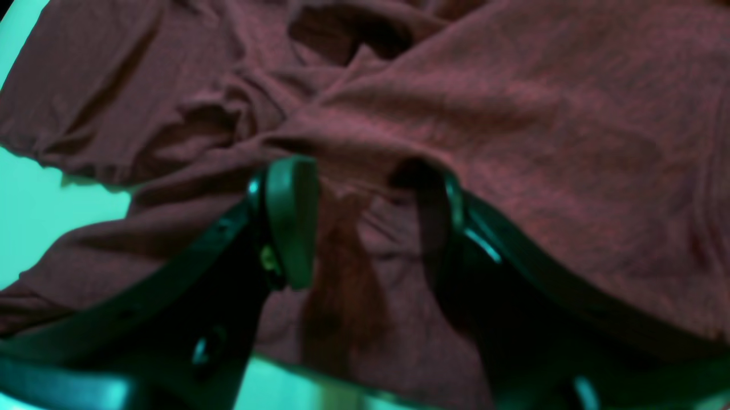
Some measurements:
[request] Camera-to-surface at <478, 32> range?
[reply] about 4.4 inches
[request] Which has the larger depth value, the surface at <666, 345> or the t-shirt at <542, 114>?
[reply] the t-shirt at <542, 114>
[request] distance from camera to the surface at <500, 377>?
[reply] about 3.0 inches
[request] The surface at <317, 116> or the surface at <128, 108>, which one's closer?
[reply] the surface at <317, 116>
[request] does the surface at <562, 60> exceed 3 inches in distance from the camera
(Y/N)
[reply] Y
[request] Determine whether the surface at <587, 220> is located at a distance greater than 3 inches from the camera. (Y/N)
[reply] Y
